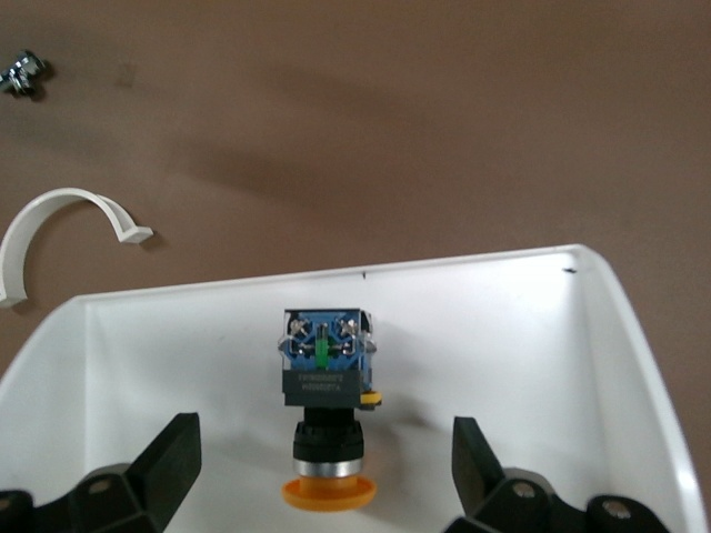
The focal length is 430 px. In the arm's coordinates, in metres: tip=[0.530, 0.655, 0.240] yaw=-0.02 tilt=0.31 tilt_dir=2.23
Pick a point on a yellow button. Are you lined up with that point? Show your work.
Yellow button: pixel (324, 426)
Spot straight below the gripper: (339, 415)
Gap right in the image ≈ -0.006 m
Gap up in the image ≈ -0.004 m
Image right, in the arm's axes = (cos(yaw), sin(yaw)) = (cos(-0.02), sin(-0.02)) = (1.000, -0.020)
Image up, in the arm's axes = (-sin(yaw), cos(yaw)) = (0.020, 1.000)
Move = gap right × image right + gap up × image up = -0.006 × (1.000, -0.020) + (-0.004) × (0.020, 1.000) = (-0.006, -0.004) m
Goal = tip + move = (0.530, 0.655) + (-0.006, -0.004) = (0.524, 0.651) m
Distance to move = √((-0.006)² + (-0.004)²) = 0.007 m
Lined up (within 0.02 m)? 0.007 < 0.02, so yes
